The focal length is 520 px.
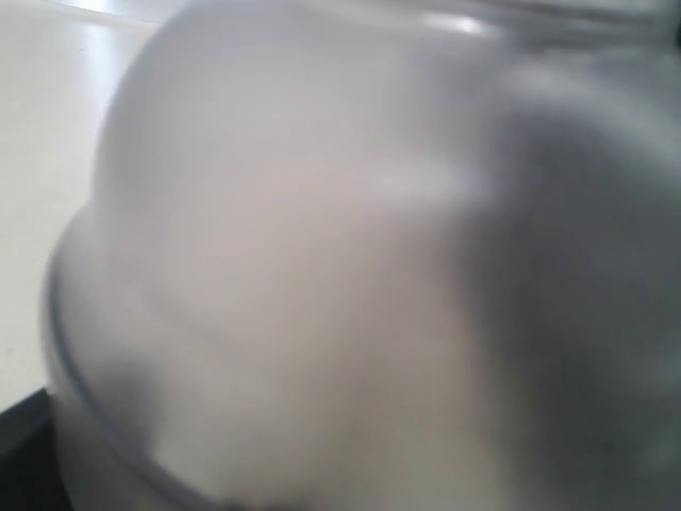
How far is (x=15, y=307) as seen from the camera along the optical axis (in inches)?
10.42

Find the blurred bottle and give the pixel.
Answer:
(319, 277)

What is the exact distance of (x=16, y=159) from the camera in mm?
377

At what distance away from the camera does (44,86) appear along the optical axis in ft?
1.596

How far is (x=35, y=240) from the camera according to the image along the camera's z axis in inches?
12.18

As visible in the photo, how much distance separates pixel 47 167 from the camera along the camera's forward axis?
376 mm

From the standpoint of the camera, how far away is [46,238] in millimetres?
312

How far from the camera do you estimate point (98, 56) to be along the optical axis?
1.893 ft
